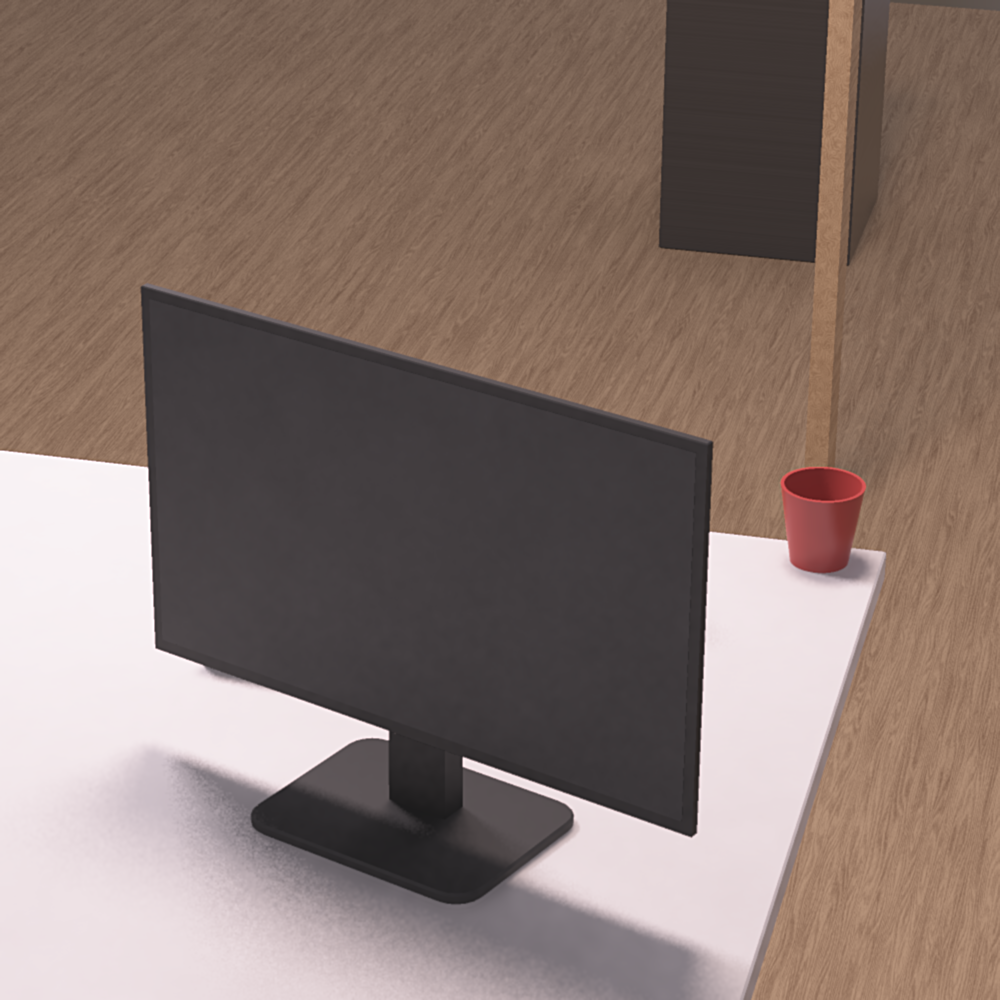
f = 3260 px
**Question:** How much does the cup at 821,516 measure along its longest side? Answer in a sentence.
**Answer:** Based on the photo, the length of the cup at 821,516 is estimated at 0.10 meters.

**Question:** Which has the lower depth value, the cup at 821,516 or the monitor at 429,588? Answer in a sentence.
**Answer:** Between the cup at 821,516 and the monitor at 429,588, the lens is nearest to the monitor.

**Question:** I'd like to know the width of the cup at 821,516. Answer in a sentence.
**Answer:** Measured across, the cup at 821,516 comes to 0.07 meters.

